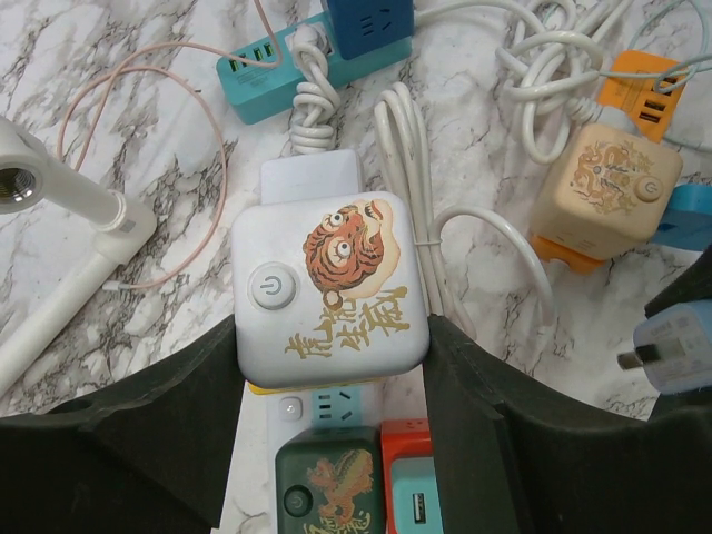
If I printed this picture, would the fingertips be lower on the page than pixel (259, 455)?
No
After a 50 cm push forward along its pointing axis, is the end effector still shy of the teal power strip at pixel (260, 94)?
No
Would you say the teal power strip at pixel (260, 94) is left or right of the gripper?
left
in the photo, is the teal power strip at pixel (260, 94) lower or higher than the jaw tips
Higher
